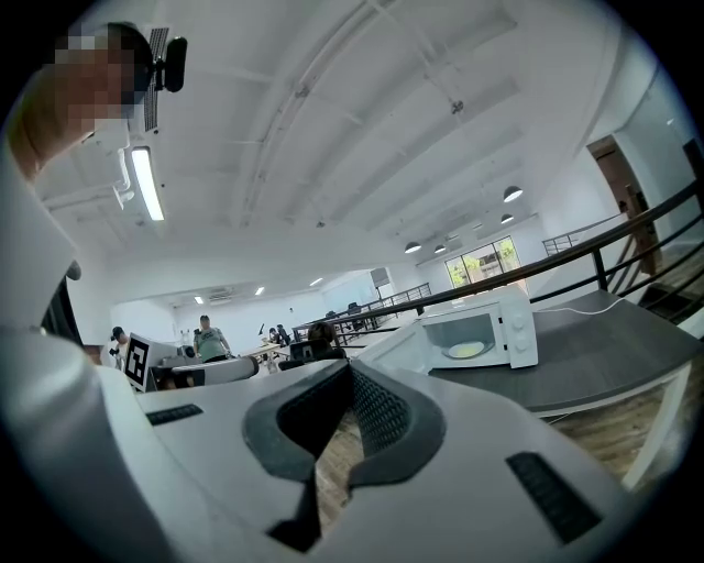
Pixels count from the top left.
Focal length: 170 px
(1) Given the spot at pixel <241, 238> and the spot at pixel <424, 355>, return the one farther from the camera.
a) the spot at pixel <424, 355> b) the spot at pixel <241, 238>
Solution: b
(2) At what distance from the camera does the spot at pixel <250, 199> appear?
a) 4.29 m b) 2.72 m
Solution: b
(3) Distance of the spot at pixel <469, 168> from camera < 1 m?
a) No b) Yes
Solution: a
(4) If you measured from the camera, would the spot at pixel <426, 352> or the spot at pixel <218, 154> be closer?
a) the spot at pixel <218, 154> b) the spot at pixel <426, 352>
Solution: b
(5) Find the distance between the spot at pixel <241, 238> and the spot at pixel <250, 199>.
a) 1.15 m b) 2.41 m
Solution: a
